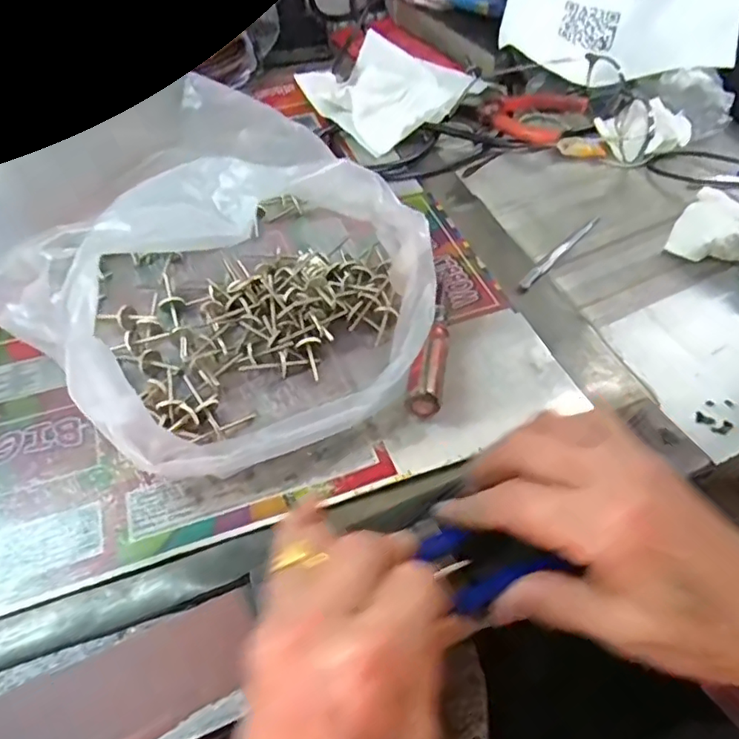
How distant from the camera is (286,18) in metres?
0.65

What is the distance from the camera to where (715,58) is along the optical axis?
519 mm

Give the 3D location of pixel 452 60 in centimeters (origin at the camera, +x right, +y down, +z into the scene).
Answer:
(8.9, -33.0, 61.4)

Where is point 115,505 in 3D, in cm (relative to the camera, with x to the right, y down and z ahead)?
(-12.6, 6.8, 28.6)

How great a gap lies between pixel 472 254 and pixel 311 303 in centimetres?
12.7

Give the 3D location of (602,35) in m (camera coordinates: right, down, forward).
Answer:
(0.234, -0.335, 0.579)

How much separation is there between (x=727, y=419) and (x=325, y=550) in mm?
240

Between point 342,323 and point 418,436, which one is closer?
point 418,436

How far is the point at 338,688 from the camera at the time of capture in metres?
0.16

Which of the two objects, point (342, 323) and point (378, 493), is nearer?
point (378, 493)

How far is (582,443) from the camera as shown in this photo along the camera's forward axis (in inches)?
9.05

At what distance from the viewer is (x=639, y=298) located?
385 mm

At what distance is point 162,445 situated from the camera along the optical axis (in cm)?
27.3

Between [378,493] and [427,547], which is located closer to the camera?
[427,547]

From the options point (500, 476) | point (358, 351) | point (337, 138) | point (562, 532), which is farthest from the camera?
point (337, 138)

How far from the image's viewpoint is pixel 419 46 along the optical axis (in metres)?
0.64

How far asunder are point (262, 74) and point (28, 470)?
49.2cm

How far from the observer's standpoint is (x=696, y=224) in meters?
0.40

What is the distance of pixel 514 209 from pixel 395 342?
18.6 centimetres

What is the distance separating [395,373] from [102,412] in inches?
5.84

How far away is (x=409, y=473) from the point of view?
0.956 feet

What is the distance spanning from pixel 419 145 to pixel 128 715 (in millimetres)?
465

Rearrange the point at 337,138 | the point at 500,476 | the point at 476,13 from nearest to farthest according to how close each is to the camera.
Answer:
1. the point at 500,476
2. the point at 337,138
3. the point at 476,13
